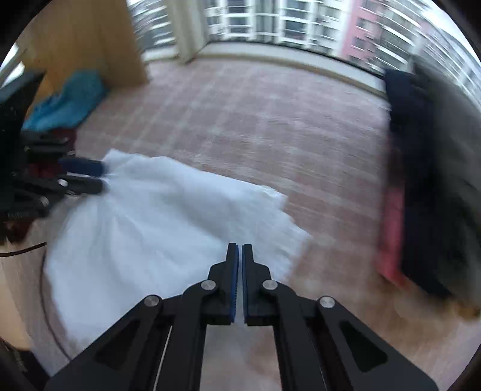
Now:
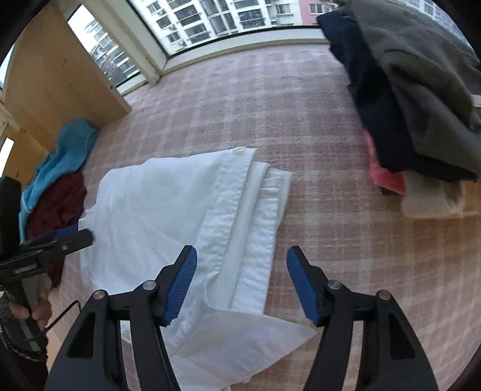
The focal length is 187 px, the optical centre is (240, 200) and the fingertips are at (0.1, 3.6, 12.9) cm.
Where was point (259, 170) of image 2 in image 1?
[281, 223]
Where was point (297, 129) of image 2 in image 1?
[326, 183]
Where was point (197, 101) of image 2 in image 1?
[225, 104]
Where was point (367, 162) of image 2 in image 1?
[379, 244]
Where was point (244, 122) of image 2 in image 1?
[274, 152]
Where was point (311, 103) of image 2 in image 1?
[347, 159]
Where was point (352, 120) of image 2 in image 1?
[379, 193]
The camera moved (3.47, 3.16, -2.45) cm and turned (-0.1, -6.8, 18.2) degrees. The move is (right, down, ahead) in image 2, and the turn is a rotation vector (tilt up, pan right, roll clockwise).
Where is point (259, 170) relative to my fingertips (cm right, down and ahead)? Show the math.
Match in image 1: (281, 223)
Lens distortion: small
Corrected for the turn = (281, 223) rotated by (0.1, 6.8, -18.2) degrees = (310, 205)
Shift in x = 310 − 259 = 51 px
Pixels from centre = 310 − 240 = 70 px
Depth = (focal length × move right − pixels from centre × move ahead) / shift = (187 × 3.47 − 70 × (-2.45)) / 51 = (648.89 − (-171.5)) / 51 = 820.39 / 51 = 16.1 cm
Right of the camera = (x − centre x) × depth / focal length = (259 − 240) × 16.1 / 187 = 1.6 cm
Down from the camera = (y − centre y) × depth / focal length = (170 − 200) × 16.1 / 187 = -2.6 cm
From the fingertips = (right, down, depth) − fingertips = (1.6, -2.6, 16.1) − (0.1, 3.6, 12.9) = (1.5, -6.2, 3.2) cm
Between the fingers? no
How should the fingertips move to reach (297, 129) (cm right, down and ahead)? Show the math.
Match in image 1: (326, 183)
Lens distortion: small
Corrected for the turn = (326, 183) rotated by (0.1, 6.8, -18.2) degrees = (344, 150)
Shift in x = 344 − 297 = 47 px
Pixels from centre = 344 − 240 = 104 px
Depth = (focal length × move right − pixels from centre × move ahead) / shift = (187 × 3.47 − 104 × (-2.45)) / 47 = (648.89 − (-254.8)) / 47 = 903.69 / 47 = 19.2 cm
Right of the camera ≈ 6.4 cm
Down from the camera ≈ -8.0 cm
From the fingertips = (right, down, depth) − fingertips = (6.4, -8.0, 19.2) − (0.1, 3.6, 12.9) = (6.3, -11.6, 6.3) cm
Between the fingers? no
